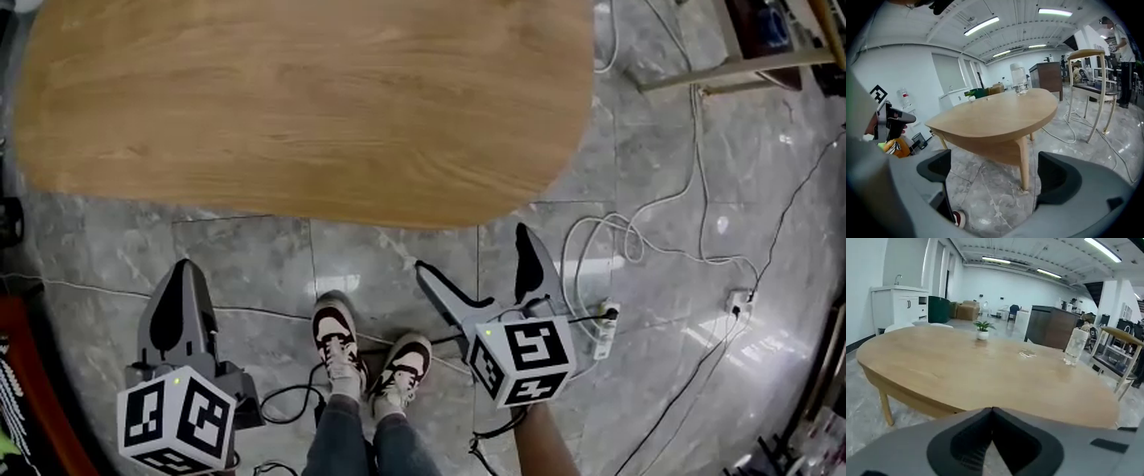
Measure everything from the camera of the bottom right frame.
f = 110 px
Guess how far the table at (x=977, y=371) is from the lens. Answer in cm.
28.2
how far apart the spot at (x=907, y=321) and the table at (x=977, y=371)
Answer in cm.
186.2
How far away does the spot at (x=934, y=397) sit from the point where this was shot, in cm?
18.2
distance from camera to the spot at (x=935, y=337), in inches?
17.7
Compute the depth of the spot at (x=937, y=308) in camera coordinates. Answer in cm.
232.4
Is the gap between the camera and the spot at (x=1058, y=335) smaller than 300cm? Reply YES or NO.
YES
